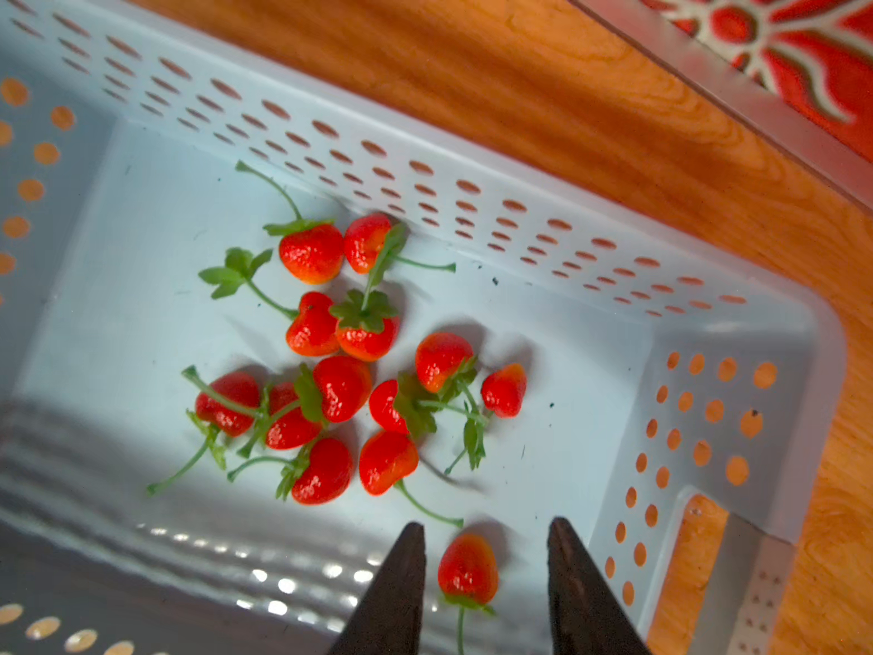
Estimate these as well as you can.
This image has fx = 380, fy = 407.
gripper advance to level with the small red green-capped strawberry located at 385,462: 6 centimeters
left or right from the gripper to the small red green-capped strawberry located at 385,462: left
